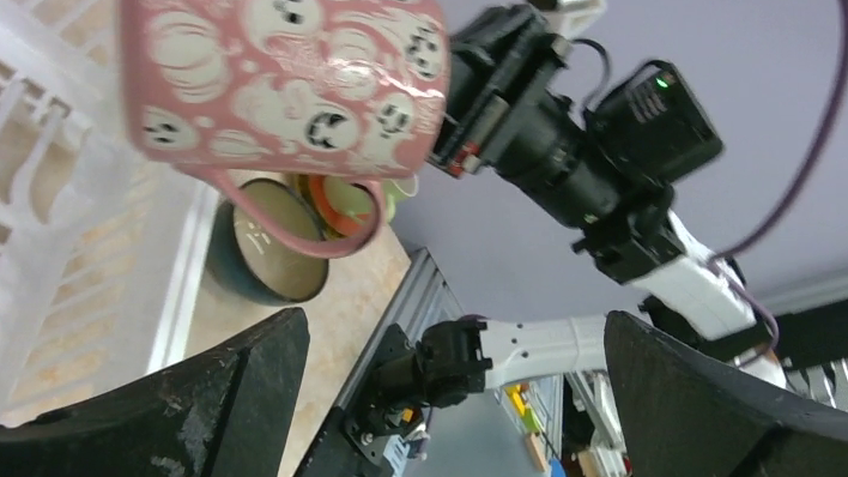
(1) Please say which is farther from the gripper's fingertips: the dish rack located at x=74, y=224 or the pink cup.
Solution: the dish rack
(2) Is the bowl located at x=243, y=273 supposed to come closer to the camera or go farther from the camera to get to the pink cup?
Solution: closer
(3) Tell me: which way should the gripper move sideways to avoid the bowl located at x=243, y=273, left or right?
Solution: right
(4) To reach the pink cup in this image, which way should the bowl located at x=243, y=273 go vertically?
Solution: up
